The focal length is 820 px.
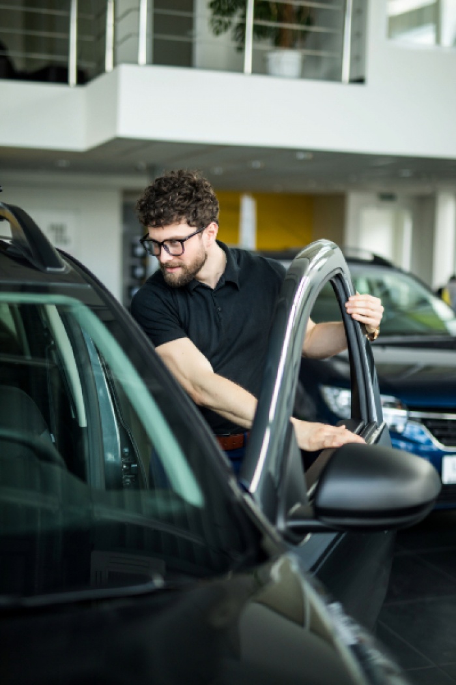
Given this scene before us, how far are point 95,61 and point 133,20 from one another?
0.87 metres

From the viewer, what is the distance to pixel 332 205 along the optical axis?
1878 centimetres

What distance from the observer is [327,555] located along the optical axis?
154 cm

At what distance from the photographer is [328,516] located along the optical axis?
1265mm

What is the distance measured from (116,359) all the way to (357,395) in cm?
84

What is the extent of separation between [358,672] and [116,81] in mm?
8317

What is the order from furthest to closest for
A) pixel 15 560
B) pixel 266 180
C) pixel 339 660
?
pixel 266 180
pixel 15 560
pixel 339 660

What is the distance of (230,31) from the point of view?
1132cm

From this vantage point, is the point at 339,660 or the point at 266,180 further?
the point at 266,180

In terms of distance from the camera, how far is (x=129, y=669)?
94 centimetres

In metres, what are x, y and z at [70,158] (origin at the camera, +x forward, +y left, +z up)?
(12.03, 2.33, 2.71)

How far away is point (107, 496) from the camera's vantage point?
58.8 inches

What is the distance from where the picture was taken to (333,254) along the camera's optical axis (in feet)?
6.06

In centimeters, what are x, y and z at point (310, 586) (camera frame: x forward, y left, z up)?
(116, -12, -35)

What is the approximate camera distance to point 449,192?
1723 cm

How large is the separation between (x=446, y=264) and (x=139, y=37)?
34.7 feet

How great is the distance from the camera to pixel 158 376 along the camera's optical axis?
4.66 ft

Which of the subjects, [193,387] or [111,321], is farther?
[193,387]

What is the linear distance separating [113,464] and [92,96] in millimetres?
8642

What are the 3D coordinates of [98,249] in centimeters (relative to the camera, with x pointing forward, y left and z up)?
(1559, 247, 177)

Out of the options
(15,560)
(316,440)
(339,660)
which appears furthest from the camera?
(316,440)

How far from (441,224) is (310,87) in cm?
899

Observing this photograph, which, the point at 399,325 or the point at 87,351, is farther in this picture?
the point at 399,325
